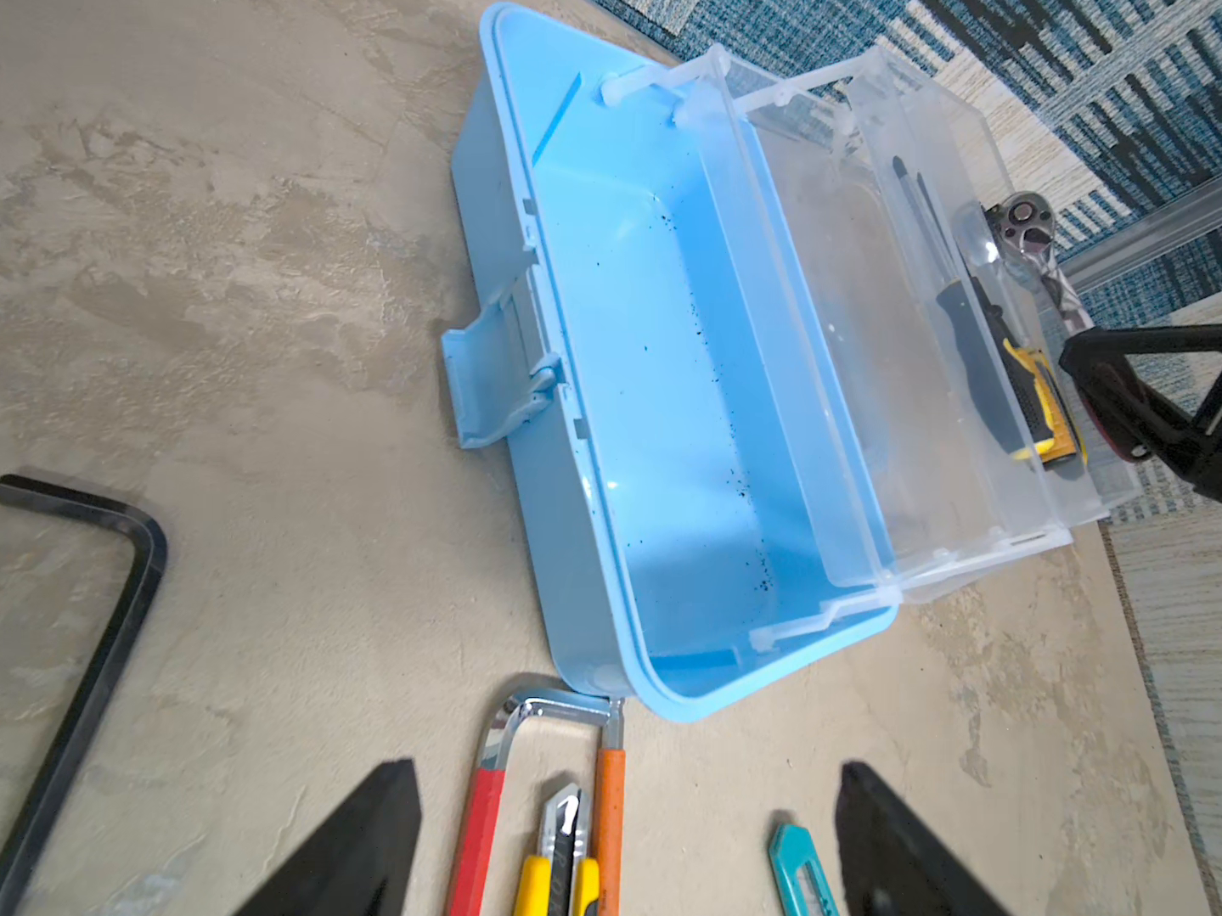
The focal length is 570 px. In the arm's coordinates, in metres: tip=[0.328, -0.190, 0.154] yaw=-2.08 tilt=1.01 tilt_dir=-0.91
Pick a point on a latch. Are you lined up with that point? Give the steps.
Latch: pixel (492, 384)
Going straight down, the gripper lands at: (411, 773)
Offset right in the picture ≈ 0.004 m
Offset up in the picture ≈ 0.132 m
Picture right, in the arm's axes = (cos(yaw), sin(yaw)) = (cos(-2.08), sin(-2.08)) = (-0.487, -0.873)
Picture up, in the arm's axes = (-sin(yaw), cos(yaw)) = (0.873, -0.487)
Move = offset right × picture right + offset up × picture up = 0.004 × (-0.487, -0.873) + 0.132 × (0.873, -0.487) = (0.113, -0.068) m
Target = tip + move = (0.328, -0.190) + (0.113, -0.068) = (0.441, -0.258) m
Distance to move = √(0.113² + (-0.068)²) = 0.132 m
Lined up (within 0.02 m)? 0.132 ≥ 0.02, so no
